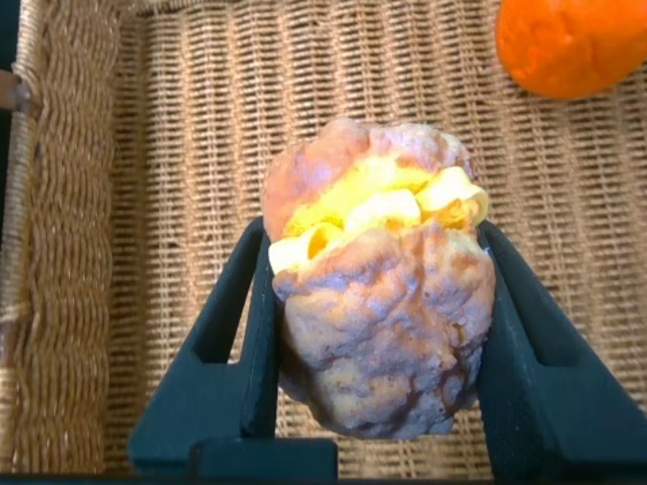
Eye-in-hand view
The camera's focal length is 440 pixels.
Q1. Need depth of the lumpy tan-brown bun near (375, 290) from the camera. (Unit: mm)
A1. Approximately 83 mm

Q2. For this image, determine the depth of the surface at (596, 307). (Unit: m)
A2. Approximately 0.210 m

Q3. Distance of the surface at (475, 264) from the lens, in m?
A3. Approximately 0.087 m

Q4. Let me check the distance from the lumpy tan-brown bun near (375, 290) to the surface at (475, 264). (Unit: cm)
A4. Approximately 2.2 cm

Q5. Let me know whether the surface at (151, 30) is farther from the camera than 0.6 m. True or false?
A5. False

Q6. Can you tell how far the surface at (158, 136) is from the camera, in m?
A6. Approximately 0.255 m

